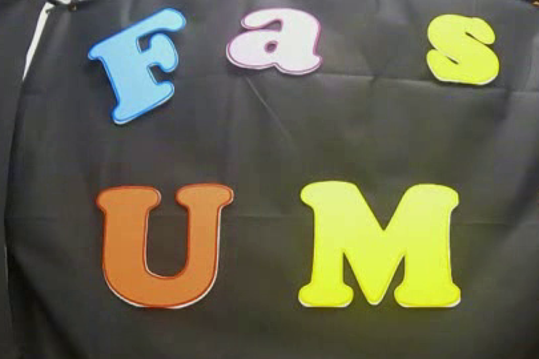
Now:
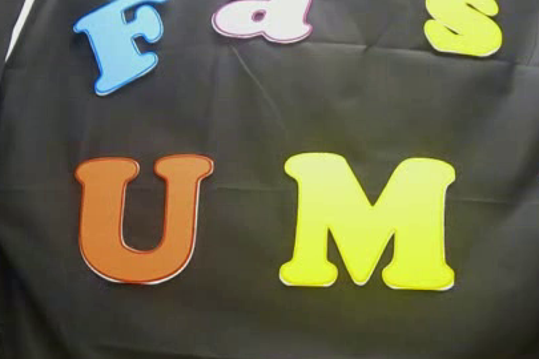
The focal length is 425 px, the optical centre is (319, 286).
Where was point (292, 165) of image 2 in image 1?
[307, 193]
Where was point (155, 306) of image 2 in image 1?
[179, 329]
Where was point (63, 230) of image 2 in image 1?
[86, 257]
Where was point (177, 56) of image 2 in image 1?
[193, 86]
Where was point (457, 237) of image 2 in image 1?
[461, 257]
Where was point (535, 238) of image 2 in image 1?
[533, 256]
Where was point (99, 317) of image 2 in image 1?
[124, 340]
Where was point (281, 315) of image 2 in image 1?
[301, 335]
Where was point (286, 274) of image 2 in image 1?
[305, 296]
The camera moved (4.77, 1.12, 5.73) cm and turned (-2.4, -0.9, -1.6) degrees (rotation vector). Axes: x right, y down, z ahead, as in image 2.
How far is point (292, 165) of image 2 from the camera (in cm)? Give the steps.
Match in image 1: (307, 193)
Lens distortion: too large to triangulate
Estimated depth ≈ 78.5 cm
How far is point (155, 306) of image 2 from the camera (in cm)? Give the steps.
Match in image 1: (179, 329)
Lens distortion: too large to triangulate
Estimated depth ≈ 80.6 cm
